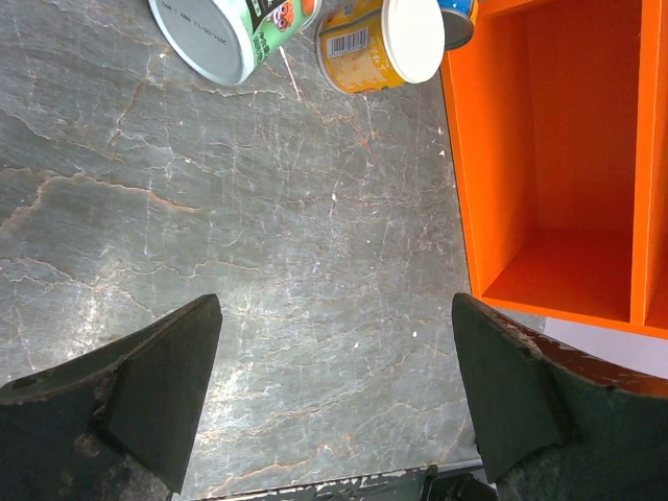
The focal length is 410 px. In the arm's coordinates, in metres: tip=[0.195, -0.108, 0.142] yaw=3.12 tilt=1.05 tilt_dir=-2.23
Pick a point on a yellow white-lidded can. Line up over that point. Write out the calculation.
Yellow white-lidded can: at (374, 44)
Spot straight below the gripper: (170, 265)
Gap right in the picture ≈ 0.119 m
Gap up in the picture ≈ 0.143 m
Picture right, in the arm's axes = (cos(yaw), sin(yaw)) = (cos(3.12), sin(3.12)) = (-1.000, 0.022)
Picture up, in the arm's axes = (-sin(yaw), cos(yaw)) = (-0.022, -1.000)
Move = gap right × picture right + gap up × picture up = 0.119 × (-1.000, 0.022) + 0.143 × (-0.022, -1.000) = (-0.122, -0.140) m
Target = tip + move = (0.195, -0.108) + (-0.122, -0.140) = (0.073, -0.248) m
Distance to move = √((-0.122)² + (-0.140)²) = 0.186 m
Lined up already (within 0.02 m)? 0.186 ≥ 0.02, so no
